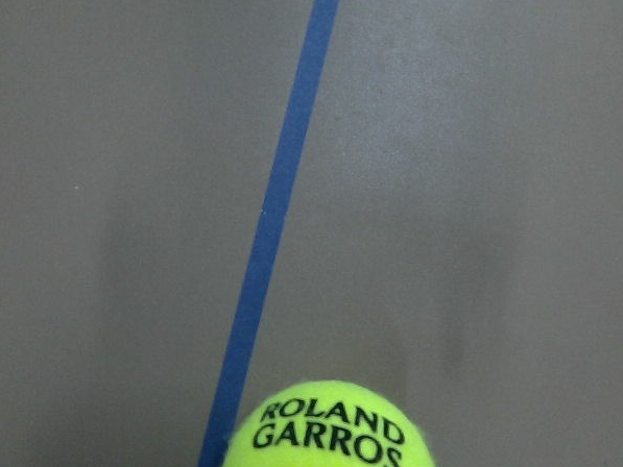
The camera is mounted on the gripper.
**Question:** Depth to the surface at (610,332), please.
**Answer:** 0.203 m.

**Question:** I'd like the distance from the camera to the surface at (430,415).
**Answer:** 0.194 m.

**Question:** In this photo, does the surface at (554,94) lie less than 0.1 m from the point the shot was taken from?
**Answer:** No.

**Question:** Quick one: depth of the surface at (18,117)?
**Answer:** 0.193 m.

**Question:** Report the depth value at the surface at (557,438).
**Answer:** 0.197 m.

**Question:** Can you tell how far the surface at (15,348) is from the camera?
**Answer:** 0.186 m.

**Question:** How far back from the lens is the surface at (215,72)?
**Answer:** 0.200 m.

